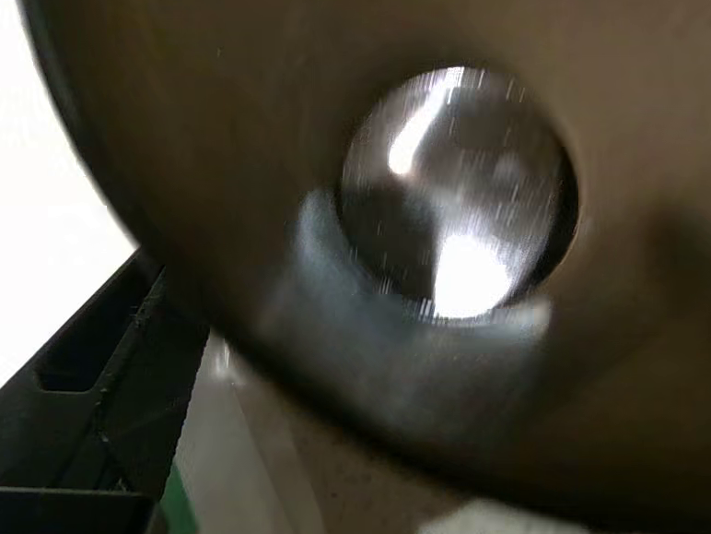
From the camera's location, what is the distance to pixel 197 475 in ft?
0.410

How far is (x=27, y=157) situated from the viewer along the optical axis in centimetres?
14.7

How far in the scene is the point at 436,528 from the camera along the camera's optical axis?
135 mm

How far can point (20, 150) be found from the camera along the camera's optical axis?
14.7 centimetres

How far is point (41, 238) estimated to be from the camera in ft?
0.476

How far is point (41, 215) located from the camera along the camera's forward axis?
0.477 feet

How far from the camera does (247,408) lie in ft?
0.448

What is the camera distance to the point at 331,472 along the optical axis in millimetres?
138

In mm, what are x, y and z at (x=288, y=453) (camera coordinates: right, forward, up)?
(-15, 138, -42)

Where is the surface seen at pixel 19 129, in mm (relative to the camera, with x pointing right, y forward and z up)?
(-80, 148, 33)

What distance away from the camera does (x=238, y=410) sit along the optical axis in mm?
135

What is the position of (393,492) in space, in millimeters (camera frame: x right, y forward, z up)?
(9, 137, -51)
